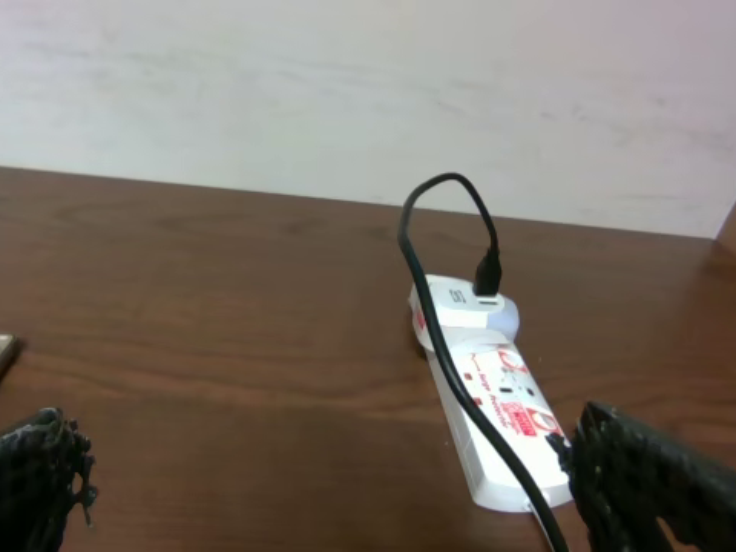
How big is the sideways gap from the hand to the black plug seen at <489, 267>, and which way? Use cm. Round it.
Right by 12 centimeters
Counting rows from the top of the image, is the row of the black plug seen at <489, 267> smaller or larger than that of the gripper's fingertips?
Smaller
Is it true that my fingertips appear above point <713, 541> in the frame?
Yes
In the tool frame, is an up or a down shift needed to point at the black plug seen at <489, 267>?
Down
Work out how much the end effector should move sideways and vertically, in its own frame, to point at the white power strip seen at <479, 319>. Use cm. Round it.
Right by 11 centimeters; down by 9 centimeters
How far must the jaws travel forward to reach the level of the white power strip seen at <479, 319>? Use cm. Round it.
21 centimeters
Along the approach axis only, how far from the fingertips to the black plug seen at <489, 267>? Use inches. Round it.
10 inches
